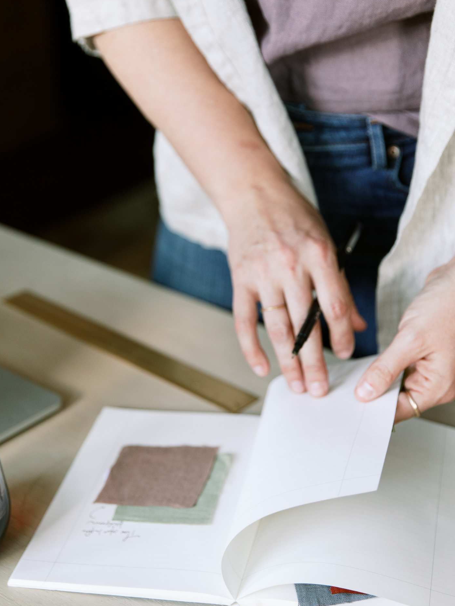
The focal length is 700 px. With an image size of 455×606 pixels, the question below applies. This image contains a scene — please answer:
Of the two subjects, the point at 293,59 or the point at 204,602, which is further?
the point at 293,59

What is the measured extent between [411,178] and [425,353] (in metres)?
0.32

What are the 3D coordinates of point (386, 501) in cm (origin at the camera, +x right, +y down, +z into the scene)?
(14, 17, 60)

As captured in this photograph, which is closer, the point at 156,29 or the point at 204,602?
the point at 204,602

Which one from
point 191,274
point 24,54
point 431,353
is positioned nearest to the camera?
point 431,353

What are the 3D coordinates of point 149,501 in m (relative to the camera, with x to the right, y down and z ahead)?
(-0.07, 0.18, 0.63)

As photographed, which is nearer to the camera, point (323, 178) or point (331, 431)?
point (331, 431)

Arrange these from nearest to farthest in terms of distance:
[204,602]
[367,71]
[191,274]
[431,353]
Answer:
[204,602]
[431,353]
[367,71]
[191,274]

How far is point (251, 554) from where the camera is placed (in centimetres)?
57

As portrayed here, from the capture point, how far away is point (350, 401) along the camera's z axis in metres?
0.65

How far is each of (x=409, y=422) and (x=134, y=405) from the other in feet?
0.97

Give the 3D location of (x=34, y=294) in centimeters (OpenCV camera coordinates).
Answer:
(-28, -1, 101)

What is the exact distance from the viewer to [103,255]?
310 cm

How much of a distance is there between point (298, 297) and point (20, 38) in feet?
8.97

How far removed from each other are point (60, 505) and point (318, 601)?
0.82ft

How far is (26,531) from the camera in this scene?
2.01ft

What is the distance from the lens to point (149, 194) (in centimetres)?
370

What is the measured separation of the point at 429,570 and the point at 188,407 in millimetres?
319

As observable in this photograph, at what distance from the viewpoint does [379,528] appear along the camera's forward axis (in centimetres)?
57

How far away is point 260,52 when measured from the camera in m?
0.80

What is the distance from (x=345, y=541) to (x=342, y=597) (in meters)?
0.04

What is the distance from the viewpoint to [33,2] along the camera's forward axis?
3.02 m

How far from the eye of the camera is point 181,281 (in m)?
1.10
